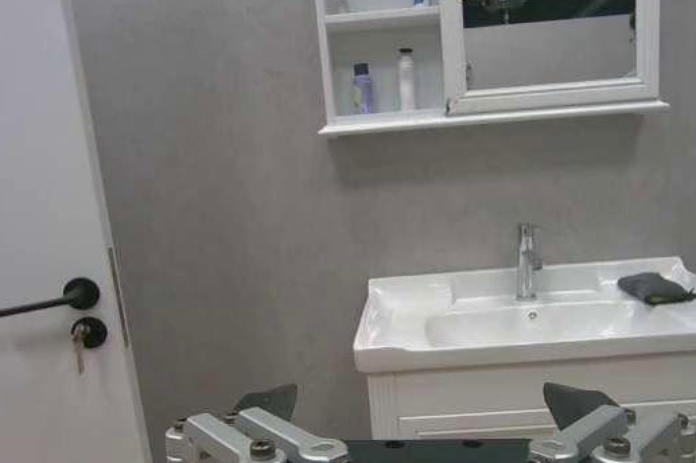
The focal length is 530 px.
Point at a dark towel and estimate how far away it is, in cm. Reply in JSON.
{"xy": [648, 286], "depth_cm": 115.5}
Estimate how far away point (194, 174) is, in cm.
125.0
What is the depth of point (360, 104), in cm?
116.8
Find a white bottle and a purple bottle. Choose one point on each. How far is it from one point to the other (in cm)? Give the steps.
White bottle: at (405, 63), depth ≈ 114.8 cm
Purple bottle: at (362, 86), depth ≈ 115.4 cm
Difference across the image ≈ 10.5 cm
Depth difference = 115.4 - 114.8 = 0.6 cm
Straight-line distance = sqrt(difference across the image^2 + depth difference^2) = sqrt(10.5^2 + 0.6^2) = 10.5 cm
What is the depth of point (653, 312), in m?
1.100
